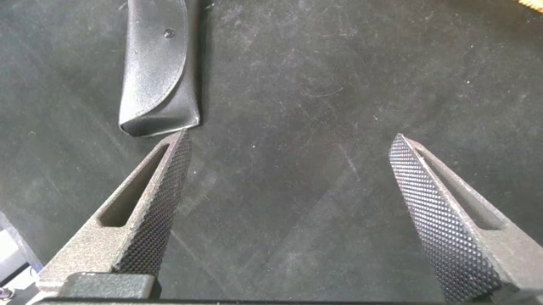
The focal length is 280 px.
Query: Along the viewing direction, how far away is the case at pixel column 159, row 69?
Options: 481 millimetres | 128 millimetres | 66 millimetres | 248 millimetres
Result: 248 millimetres
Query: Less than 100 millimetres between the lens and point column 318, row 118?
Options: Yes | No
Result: No
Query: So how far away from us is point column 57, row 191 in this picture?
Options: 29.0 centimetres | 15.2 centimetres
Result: 29.0 centimetres
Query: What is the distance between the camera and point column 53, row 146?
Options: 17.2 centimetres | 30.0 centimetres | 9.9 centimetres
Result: 30.0 centimetres
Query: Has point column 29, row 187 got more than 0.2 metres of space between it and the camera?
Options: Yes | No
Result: Yes
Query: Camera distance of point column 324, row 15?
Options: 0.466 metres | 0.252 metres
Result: 0.252 metres
